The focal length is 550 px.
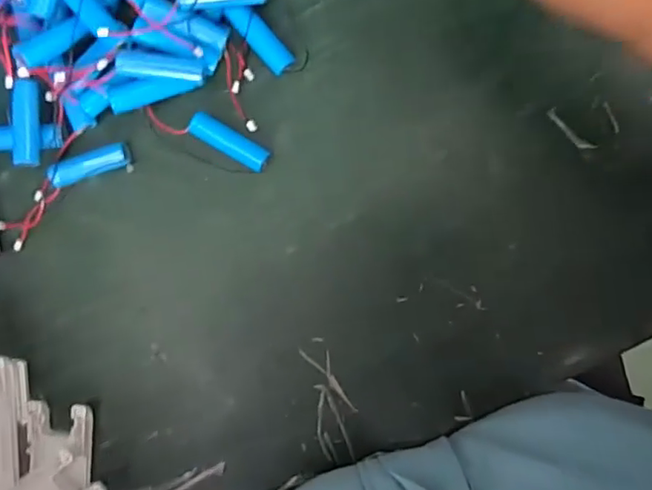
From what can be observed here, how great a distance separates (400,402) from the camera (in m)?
0.341

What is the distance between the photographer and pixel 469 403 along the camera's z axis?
337mm

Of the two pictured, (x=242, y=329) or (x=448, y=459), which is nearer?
(x=448, y=459)

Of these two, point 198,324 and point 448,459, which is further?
point 198,324

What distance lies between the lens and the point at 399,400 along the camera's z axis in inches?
13.44

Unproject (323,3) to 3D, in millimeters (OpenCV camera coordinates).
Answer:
(-1, -146, 329)

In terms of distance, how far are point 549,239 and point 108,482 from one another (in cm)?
31.2

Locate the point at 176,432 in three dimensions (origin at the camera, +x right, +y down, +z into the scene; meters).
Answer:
(-0.096, 0.121, 0.354)

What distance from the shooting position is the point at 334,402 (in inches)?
13.52

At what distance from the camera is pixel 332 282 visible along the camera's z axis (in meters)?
0.341

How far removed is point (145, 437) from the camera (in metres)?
0.352

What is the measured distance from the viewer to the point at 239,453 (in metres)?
0.353

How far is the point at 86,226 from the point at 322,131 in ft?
0.524

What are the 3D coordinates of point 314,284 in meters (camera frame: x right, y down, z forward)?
(-0.007, 0.025, 0.341)

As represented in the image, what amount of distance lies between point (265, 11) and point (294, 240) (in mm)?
139

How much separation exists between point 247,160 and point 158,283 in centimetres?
9.7

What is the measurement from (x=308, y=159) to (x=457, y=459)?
192 millimetres

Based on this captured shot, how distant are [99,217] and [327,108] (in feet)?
0.522

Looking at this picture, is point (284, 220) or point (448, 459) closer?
point (448, 459)

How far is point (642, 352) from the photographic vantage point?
43.28 inches

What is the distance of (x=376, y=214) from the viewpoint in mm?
336
